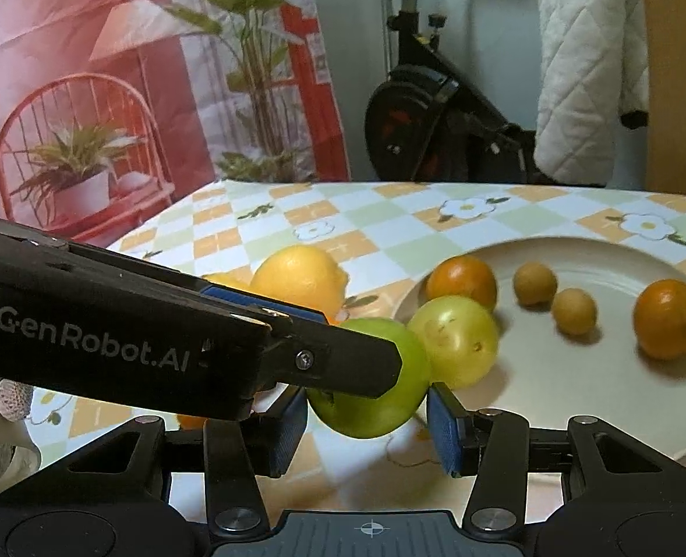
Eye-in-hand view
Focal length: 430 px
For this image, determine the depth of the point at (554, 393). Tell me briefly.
It's about 0.20 meters away.

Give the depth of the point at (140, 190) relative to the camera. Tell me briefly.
Somewhere near 0.97 meters.

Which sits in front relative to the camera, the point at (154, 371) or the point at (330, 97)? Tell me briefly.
The point at (154, 371) sits closer.

